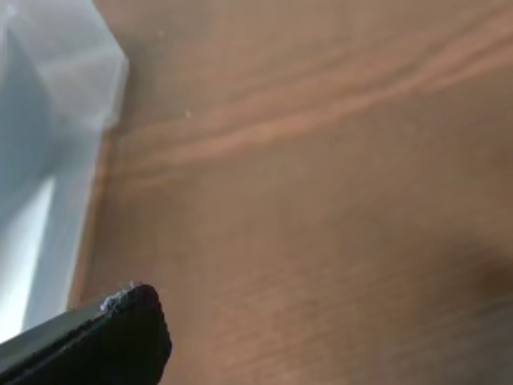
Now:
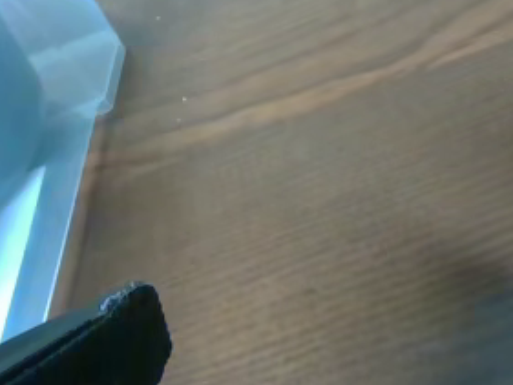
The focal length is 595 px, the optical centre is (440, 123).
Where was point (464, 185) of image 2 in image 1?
[456, 205]
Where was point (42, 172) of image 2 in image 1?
[52, 183]
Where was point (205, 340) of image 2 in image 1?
[213, 347]
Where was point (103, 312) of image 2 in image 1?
on the gripper
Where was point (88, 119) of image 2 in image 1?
[95, 132]
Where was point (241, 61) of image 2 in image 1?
[244, 78]
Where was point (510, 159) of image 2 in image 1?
[499, 182]
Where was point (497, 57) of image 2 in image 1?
[488, 83]
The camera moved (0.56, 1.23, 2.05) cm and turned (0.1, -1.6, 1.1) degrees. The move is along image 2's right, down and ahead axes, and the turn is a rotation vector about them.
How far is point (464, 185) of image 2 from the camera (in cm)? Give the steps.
Match in image 1: (456, 205)
Lens distortion: small
Without the rotation = (456, 205) rotated by (-0.1, 1.6, -1.1) degrees = (474, 206)
Shift in y = 206 − 185 = 21 px
Pixels from centre = 206 − 123 = 83 px
Depth = (focal length × move down − pixels from centre × move ahead) / shift = (595 × 1.23 − 83 × 2.05) / 21 = (731.85 − 170.15) / 21 = 561.7 / 21 = 26.7 cm
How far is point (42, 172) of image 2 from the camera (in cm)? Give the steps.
Match in image 1: (52, 183)
Lens distortion: small
Without the rotation = (52, 183) rotated by (-0.1, 1.6, -1.1) degrees = (76, 190)
Shift in x = 76 − 42 = 34 px
Pixels from centre = 76 − 440 = -364 px
Depth = (focal length × move right − pixels from centre × move ahead) / shift = (595 × 0.56 − (-364) × 2.05) / 34 = (333.2 − (-746.2)) / 34 = 1079.4 / 34 = 31.7 cm
